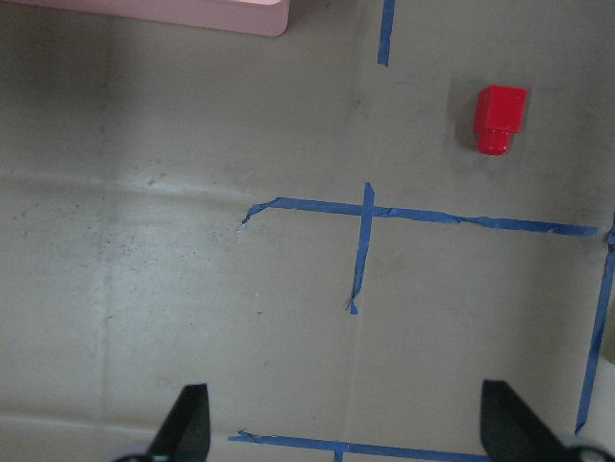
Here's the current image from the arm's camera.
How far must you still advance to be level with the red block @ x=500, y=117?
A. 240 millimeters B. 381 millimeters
A
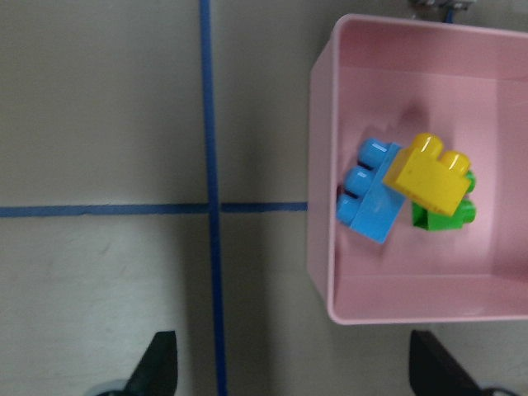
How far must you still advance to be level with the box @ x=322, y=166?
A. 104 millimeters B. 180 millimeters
B
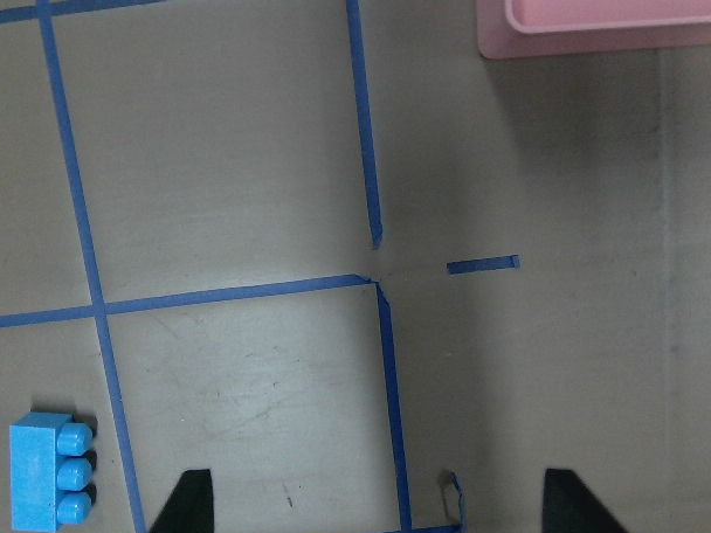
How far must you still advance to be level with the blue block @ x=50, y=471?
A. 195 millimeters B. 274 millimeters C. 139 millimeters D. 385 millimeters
B
